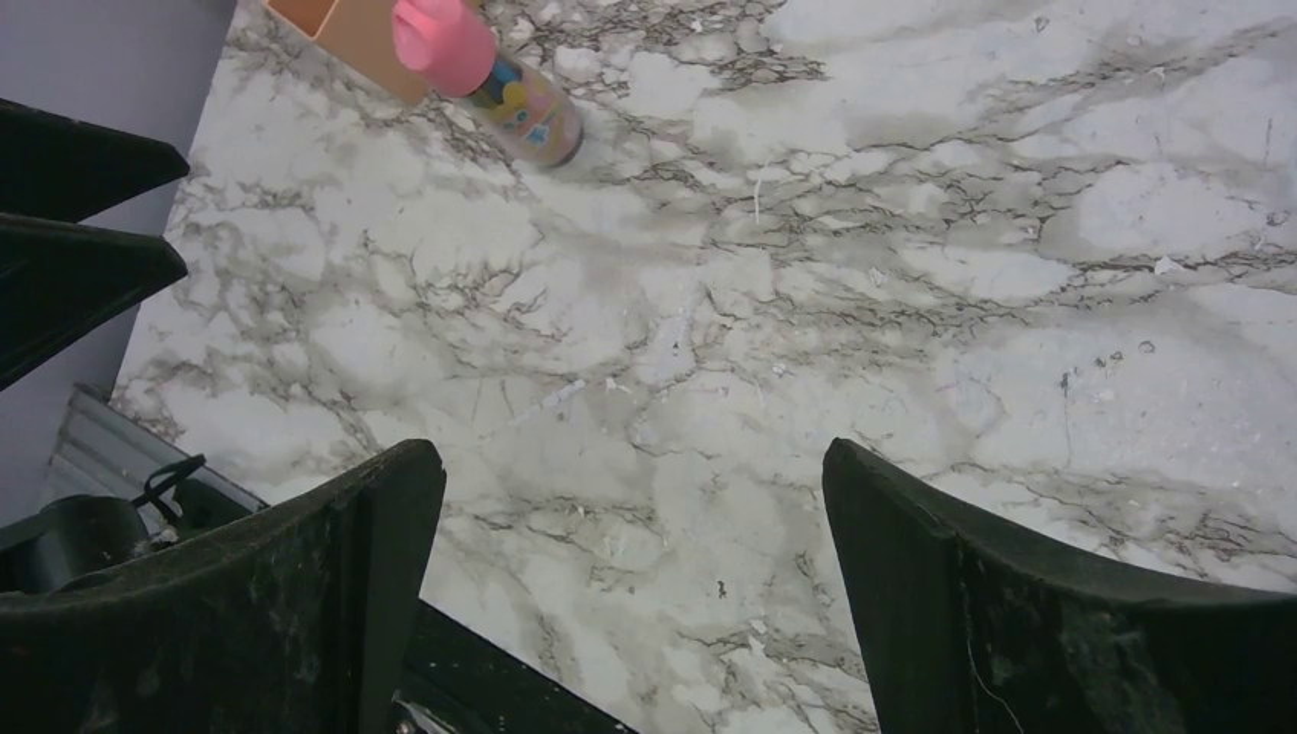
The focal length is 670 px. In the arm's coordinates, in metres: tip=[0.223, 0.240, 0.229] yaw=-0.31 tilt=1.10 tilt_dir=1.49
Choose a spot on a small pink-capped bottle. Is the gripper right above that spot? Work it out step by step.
Small pink-capped bottle: at (490, 69)
Where the gripper would land: (814, 475)
Offset right in the image ≈ -0.133 m
Offset up in the image ≈ 0.204 m
Image right, in the arm's axes = (cos(yaw), sin(yaw)) = (cos(-0.31), sin(-0.31)) = (0.952, -0.305)
Image up, in the arm's axes = (-sin(yaw), cos(yaw)) = (0.305, 0.952)
Move = offset right × image right + offset up × image up = -0.133 × (0.952, -0.305) + 0.204 × (0.305, 0.952) = (-0.064, 0.235) m
Target = tip + move = (0.223, 0.240) + (-0.064, 0.235) = (0.159, 0.475) m
Distance to move = √((-0.064)² + 0.235²) = 0.244 m
Lined up (within 0.02 m)? 0.244 ≥ 0.02, so no
